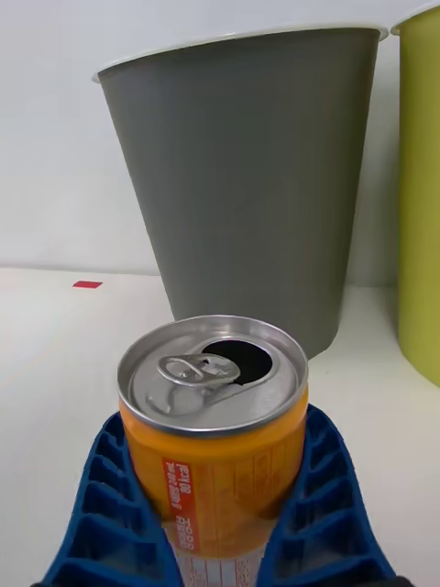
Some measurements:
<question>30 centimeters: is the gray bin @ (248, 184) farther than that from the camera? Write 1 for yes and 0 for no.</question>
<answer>0</answer>
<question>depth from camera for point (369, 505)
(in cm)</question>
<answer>18.9 centimeters</answer>
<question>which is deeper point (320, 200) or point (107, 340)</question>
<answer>point (107, 340)</answer>
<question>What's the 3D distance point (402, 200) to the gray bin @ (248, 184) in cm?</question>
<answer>11.1 centimeters</answer>
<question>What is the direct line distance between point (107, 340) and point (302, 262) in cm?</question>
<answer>22.0 centimeters</answer>
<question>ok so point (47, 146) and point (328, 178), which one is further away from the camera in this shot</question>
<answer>point (47, 146)</answer>
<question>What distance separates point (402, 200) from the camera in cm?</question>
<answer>24.4 centimeters</answer>
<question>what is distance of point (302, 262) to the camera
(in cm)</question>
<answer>25.2 centimeters</answer>
